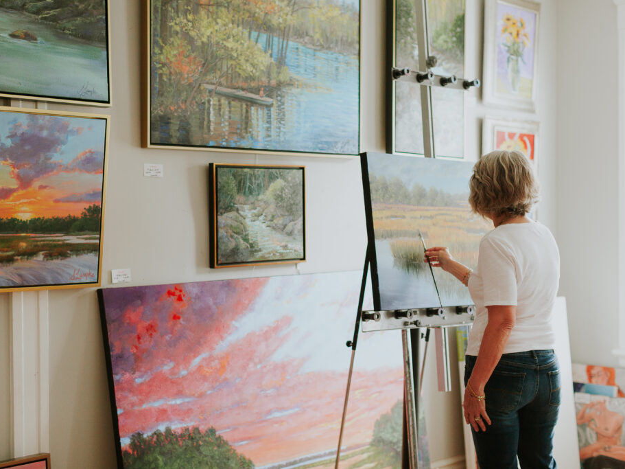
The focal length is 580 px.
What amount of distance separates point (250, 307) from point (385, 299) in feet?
2.01

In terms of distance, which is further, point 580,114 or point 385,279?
point 580,114

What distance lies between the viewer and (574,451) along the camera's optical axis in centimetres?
317

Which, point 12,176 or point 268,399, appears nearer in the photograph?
point 12,176

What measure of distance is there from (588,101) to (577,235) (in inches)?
31.5

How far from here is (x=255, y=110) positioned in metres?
2.41

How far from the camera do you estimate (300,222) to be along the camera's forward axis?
101 inches

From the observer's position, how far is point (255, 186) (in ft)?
7.97

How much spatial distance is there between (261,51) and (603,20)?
220 cm

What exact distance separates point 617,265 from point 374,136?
5.50 feet

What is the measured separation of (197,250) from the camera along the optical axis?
7.65ft

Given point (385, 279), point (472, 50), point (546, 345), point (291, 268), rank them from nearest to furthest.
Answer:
point (546, 345)
point (385, 279)
point (291, 268)
point (472, 50)

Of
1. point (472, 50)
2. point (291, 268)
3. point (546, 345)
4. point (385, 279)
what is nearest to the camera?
point (546, 345)

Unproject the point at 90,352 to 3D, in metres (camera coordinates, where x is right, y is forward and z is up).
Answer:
(-0.81, 2.11, -0.43)

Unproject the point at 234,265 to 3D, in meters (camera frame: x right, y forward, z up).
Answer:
(-0.32, 2.38, -0.13)

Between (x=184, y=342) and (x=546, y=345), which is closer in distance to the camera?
(x=546, y=345)

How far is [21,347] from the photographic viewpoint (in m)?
1.96

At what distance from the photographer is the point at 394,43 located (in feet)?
9.24

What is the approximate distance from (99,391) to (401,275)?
1.19 metres

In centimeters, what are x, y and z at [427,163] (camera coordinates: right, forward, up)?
(46, 235, 29)

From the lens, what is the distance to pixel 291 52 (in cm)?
251

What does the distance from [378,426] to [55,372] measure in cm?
151

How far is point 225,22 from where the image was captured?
2327 mm
